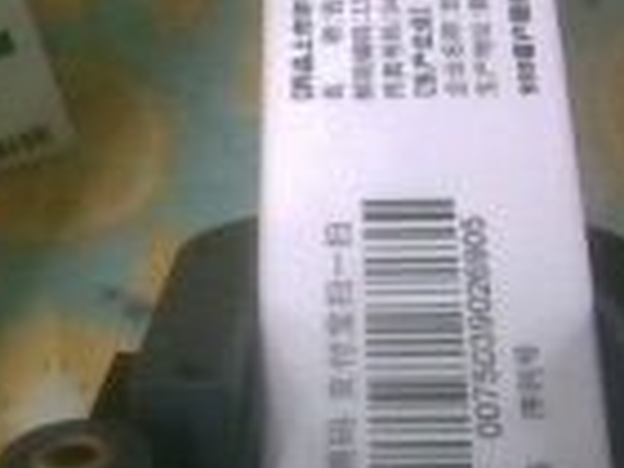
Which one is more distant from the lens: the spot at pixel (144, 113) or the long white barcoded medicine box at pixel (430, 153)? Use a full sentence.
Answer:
Out of the spot at pixel (144, 113) and the long white barcoded medicine box at pixel (430, 153), the one further from the camera is the spot at pixel (144, 113).
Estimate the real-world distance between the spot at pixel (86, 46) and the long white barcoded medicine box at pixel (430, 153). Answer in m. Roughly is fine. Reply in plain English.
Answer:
Straight-line distance, the spot at pixel (86, 46) to the long white barcoded medicine box at pixel (430, 153): 0.16 metres.
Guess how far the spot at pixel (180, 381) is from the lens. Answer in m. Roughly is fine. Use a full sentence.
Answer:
Measured from the camera, the spot at pixel (180, 381) is 0.07 metres away.
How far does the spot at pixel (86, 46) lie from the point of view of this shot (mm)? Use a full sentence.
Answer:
Relative to the camera, the spot at pixel (86, 46) sits at a depth of 217 millimetres.
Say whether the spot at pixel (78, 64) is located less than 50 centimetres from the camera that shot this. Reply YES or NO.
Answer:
YES
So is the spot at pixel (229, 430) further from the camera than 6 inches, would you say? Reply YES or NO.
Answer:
NO
